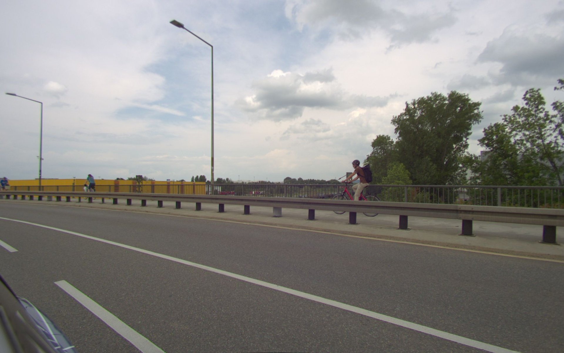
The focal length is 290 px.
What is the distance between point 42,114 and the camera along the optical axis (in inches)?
1065

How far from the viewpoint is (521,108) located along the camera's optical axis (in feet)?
99.7

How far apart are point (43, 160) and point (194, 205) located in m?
21.6

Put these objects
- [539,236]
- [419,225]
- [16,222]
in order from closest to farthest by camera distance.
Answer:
[539,236]
[419,225]
[16,222]

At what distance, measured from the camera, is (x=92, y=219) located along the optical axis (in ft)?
35.5

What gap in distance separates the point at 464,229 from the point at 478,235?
54 centimetres

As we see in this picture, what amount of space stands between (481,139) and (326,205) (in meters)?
32.9

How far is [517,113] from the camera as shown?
2906 centimetres

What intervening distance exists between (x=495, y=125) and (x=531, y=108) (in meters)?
3.38

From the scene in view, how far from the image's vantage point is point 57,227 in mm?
9119

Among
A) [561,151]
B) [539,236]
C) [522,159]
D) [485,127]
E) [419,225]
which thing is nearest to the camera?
[539,236]

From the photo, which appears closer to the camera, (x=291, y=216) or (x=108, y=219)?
(x=291, y=216)

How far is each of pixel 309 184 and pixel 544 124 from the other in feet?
89.6

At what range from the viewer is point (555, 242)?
5.38 m

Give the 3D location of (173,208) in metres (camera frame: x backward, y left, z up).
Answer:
(-13.25, 4.73, -1.44)

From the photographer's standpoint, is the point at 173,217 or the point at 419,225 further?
the point at 173,217

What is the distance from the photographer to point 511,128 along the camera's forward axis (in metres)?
29.9

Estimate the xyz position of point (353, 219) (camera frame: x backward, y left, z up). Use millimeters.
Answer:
(-8627, -2233, -1267)

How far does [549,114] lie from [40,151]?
47.4m

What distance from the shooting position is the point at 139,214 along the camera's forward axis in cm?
1190

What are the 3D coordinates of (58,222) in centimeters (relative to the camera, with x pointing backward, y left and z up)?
(-1034, 772, -161)

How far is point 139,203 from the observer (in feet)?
55.5

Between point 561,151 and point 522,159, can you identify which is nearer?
point 561,151
